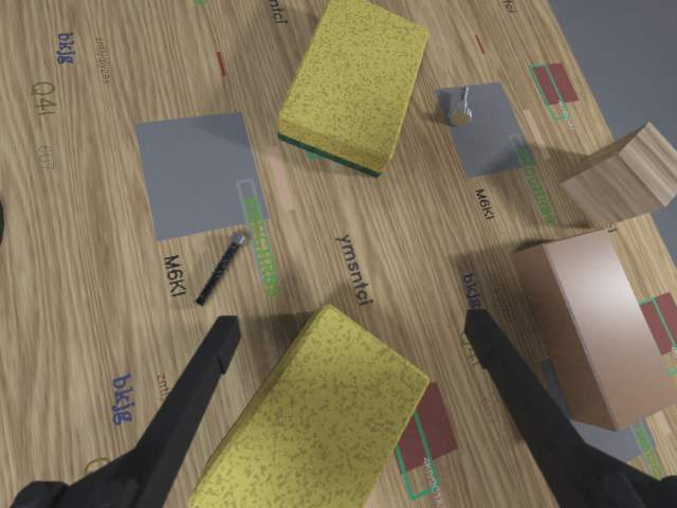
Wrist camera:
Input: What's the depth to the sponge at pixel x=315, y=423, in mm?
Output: 137mm
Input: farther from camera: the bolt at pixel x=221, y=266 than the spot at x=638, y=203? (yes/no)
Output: no
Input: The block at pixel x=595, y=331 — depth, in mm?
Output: 190mm
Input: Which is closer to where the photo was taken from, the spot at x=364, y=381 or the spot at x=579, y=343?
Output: the spot at x=364, y=381
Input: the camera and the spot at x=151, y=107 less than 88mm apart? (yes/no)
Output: no
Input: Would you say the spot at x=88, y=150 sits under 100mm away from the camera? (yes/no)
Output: no
